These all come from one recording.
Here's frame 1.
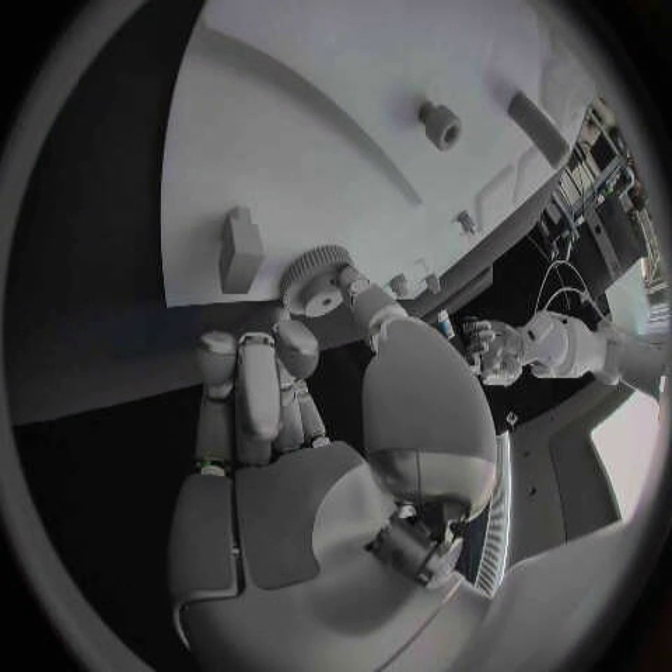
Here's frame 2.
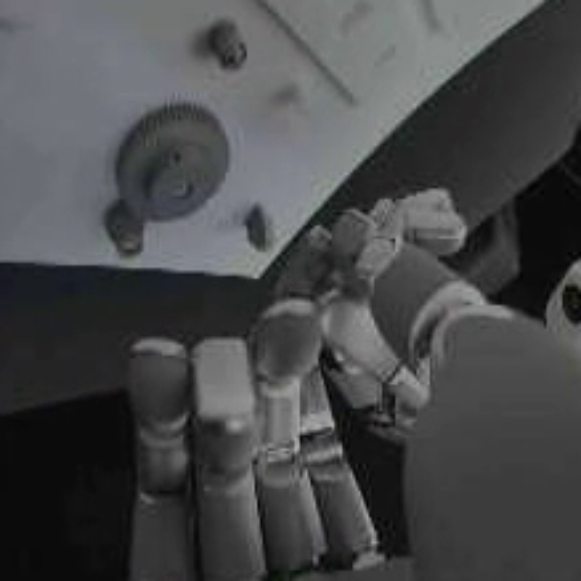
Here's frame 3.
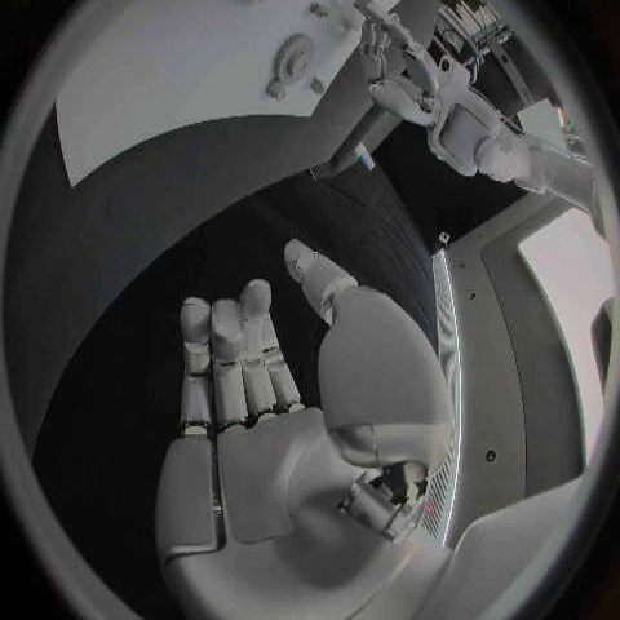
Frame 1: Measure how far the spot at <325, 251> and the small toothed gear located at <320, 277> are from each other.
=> 1.6 cm or so.
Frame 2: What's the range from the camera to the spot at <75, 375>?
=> It's roughly 32.1 cm from the lens.
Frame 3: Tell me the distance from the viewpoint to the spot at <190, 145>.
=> Somewhere near 14.4 cm.
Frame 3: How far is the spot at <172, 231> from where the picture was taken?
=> It's 23.2 cm away.
